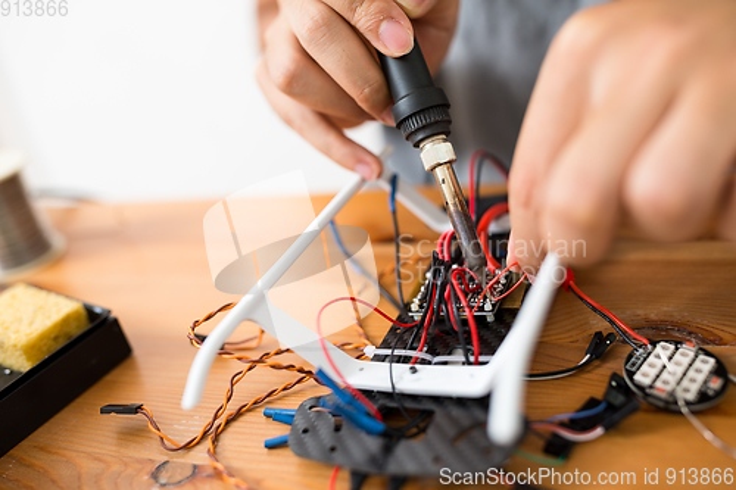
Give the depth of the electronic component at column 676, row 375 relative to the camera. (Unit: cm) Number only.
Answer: 22.0
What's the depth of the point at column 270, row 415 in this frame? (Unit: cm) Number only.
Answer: 25.5
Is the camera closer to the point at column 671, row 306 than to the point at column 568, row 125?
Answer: no
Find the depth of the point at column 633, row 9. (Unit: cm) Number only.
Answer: 18.5
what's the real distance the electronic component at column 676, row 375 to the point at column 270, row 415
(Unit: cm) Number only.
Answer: 15.8
